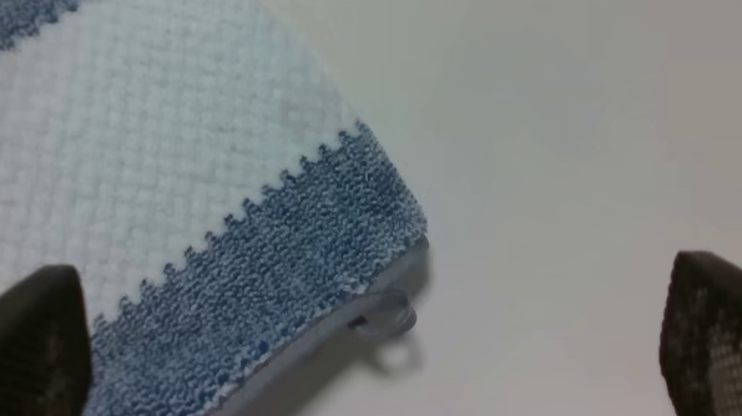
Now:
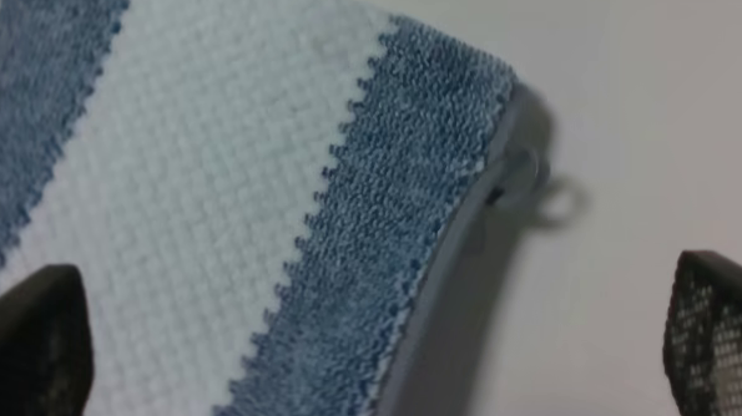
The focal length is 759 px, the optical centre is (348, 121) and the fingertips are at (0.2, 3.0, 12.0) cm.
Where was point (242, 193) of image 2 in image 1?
[143, 195]
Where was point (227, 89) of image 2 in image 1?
[184, 95]
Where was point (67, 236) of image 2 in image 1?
out of view
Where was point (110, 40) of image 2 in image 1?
out of view
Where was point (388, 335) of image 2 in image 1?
[206, 399]
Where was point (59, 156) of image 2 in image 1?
out of view
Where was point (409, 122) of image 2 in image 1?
[325, 218]
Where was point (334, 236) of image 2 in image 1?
[204, 281]
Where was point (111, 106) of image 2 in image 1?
[66, 45]
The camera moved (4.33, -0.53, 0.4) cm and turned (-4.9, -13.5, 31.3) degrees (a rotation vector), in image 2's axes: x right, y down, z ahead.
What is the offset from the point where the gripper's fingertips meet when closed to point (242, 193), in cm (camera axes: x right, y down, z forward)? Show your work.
In image 1: (143, 195)
Lens distortion: small
Corrected for the turn = (143, 195) rotated by (4.9, 13.5, -31.3) degrees = (367, 177)
Shift in x = 367 - 242 = 125 px
Pixels from centre = 367 - 348 = 19 px
Depth = (focal length * move right - pixels from centre * move ahead) / shift = (759 * 4.33 - 19 * 0.4) / 125 = (3286.47 - 7.6) / 125 = 3278.87 / 125 = 26.2 cm
Right of the camera = (x - centre x) * depth / focal length = (242 - 348) * 26.2 / 759 = -3.7 cm
Down from the camera = (y - centre y) * depth / focal length = (193 - 121) * 26.2 / 759 = 2.5 cm
Offset = (right, down, depth) - fingertips = (-3.7, 2.5, 26.2) - (0.2, 3.0, 12.0) = (-3.9, -0.5, 14.2) cm
If I closed now, would that point be between the fingertips? no
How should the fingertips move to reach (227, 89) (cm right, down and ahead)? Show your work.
In image 1: (184, 95)
Lens distortion: small
Corrected for the turn = (184, 95) rotated by (4.9, 13.5, -31.3) degrees = (350, 74)
Shift in x = 350 - 227 = 123 px
Pixels from centre = 350 - 348 = 2 px
Depth = (focal length * move right - pixels from centre * move ahead) / shift = (759 * 4.33 - 2 * 0.4) / 123 = (3286.47 - 0.8) / 123 = 3285.67 / 123 = 26.7 cm
Right of the camera = (x - centre x) * depth / focal length = (227 - 348) * 26.7 / 759 = -4.3 cm
Down from the camera = (y - centre y) * depth / focal length = (89 - 121) * 26.7 / 759 = -1.1 cm
Offset = (right, down, depth) - fingertips = (-4.3, -1.1, 26.7) - (0.2, 3.0, 12.0) = (-4.5, -4.1, 14.7) cm
If I closed now, would that point be between the fingertips? no
